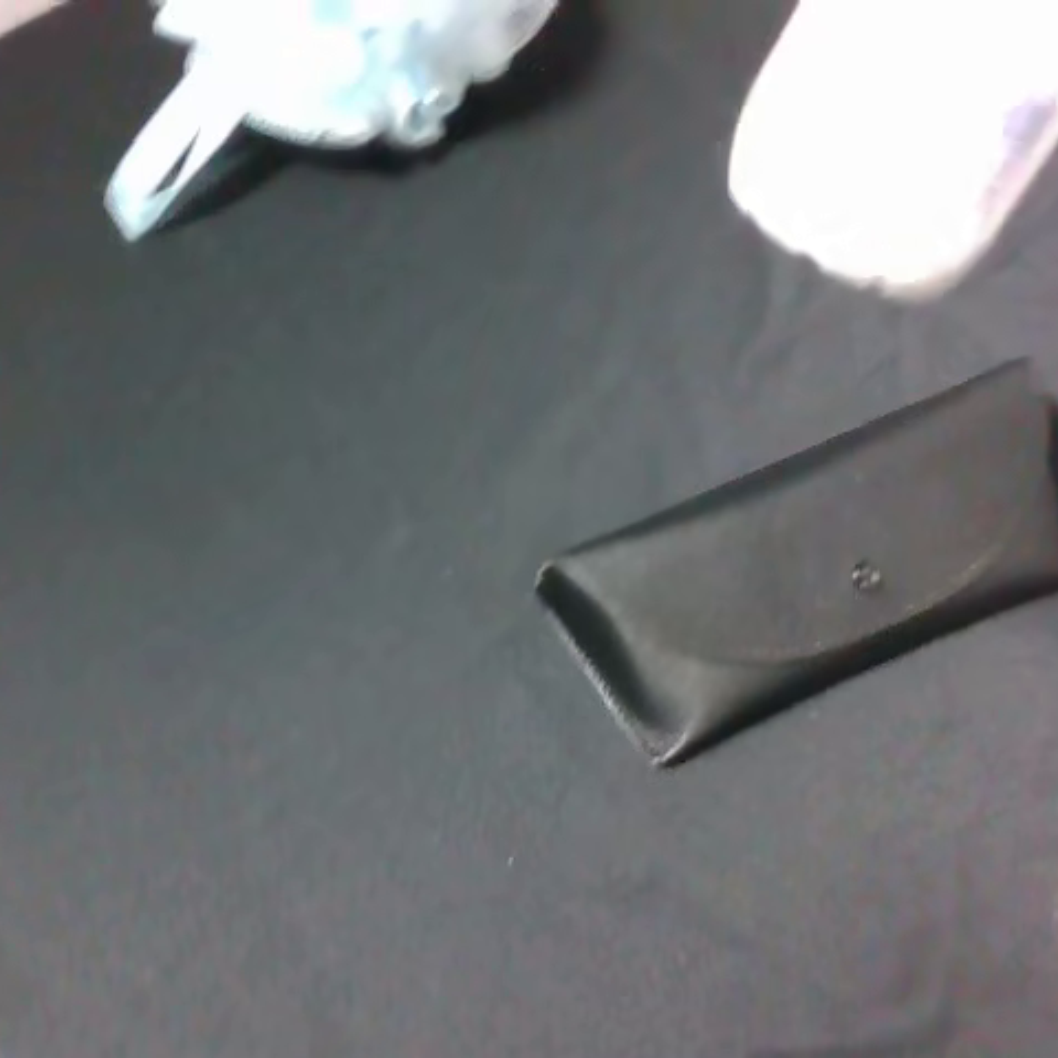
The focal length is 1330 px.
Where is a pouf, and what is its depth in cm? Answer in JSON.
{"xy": [340, 56], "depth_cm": 48.4}
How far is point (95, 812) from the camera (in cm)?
42.7
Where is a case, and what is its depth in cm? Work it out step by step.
Position in the image: (823, 587)
Endpoints: (778, 464), (871, 666)
Span in the image = √((871 - 778)² + (666 - 464)²) = 222 px
True span ≈ 7.0 cm
Depth = focal length × true span / span in the image = 1330 × 7.0 / 222 = 41.9 cm
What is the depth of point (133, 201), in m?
0.518
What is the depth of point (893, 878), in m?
0.405
